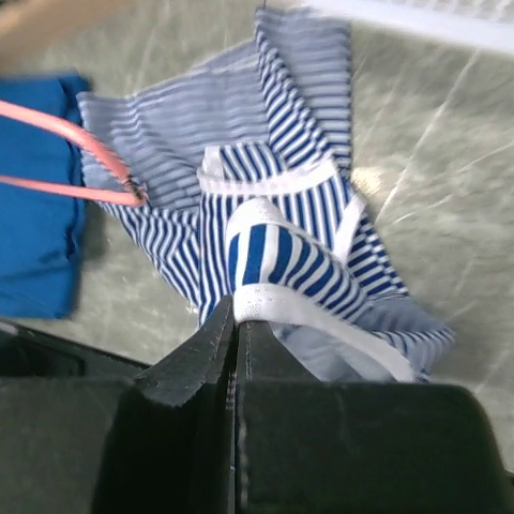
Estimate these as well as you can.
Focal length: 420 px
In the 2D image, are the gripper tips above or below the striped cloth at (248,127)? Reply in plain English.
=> The gripper tips appear below the striped cloth at (248,127) in the 2D image.
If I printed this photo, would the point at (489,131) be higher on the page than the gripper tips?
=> Yes.
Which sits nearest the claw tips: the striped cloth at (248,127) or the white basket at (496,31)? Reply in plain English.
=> The white basket.
